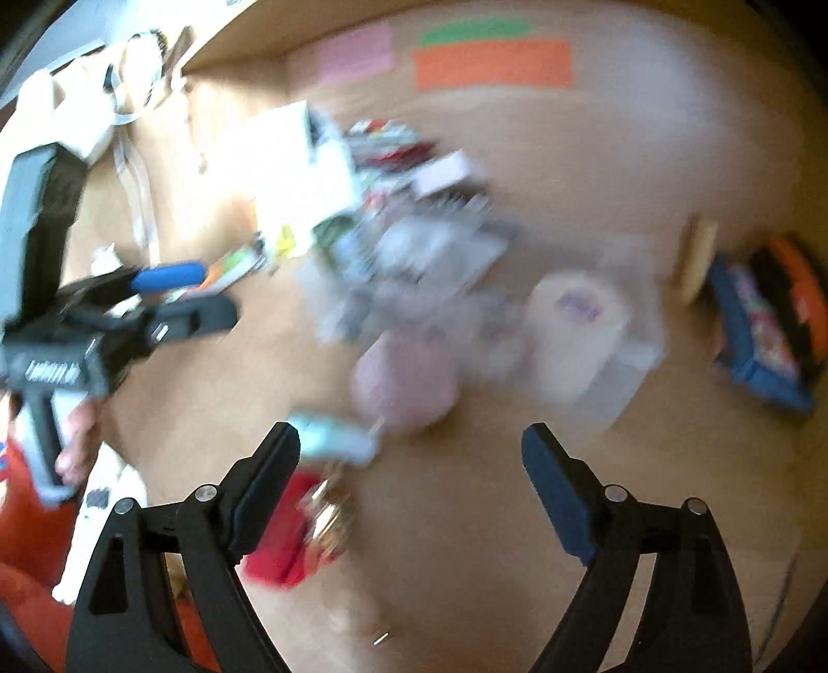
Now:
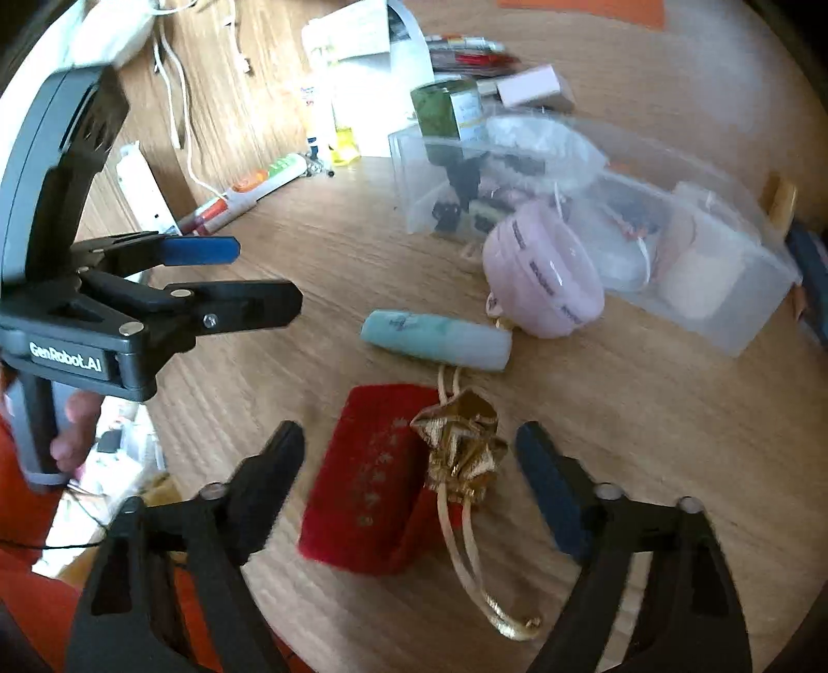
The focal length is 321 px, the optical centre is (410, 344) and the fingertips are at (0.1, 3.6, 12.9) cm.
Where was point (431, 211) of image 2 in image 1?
[338, 323]
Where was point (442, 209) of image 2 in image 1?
[348, 320]
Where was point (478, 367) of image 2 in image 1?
[351, 463]
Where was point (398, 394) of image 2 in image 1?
[297, 480]
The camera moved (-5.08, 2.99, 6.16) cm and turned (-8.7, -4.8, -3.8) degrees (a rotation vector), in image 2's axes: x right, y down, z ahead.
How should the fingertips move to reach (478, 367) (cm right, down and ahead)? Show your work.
Same point in image 1: (351, 463)
Lens distortion: too large to triangulate
Depth by eye ≈ 13.1 cm
Right of the camera = (x - centre x) × depth / focal length = (478 - 410) × 13.1 / 321 = 2.8 cm
Down from the camera = (y - centre y) × depth / focal length = (367 - 344) × 13.1 / 321 = 0.9 cm
From the fingertips = (right, down, depth) - fingertips = (2.8, 0.9, 13.1) - (0.1, 3.6, 12.9) = (2.7, -2.7, 0.2) cm
Is that point where the fingertips would close? no
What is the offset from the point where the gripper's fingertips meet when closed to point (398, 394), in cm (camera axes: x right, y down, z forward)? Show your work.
Same point in image 1: (297, 480)
Lens distortion: too large to triangulate
Depth by eye ≈ 12.4 cm
Right of the camera = (x - centre x) × depth / focal length = (398 - 410) × 12.4 / 321 = -0.5 cm
Down from the camera = (y - centre y) × depth / focal length = (394 - 344) × 12.4 / 321 = 1.9 cm
From the fingertips = (right, down, depth) - fingertips = (-0.5, 1.9, 12.4) - (0.1, 3.6, 12.9) = (-0.6, -1.7, -0.5) cm
Is that point where the fingertips would close? maybe
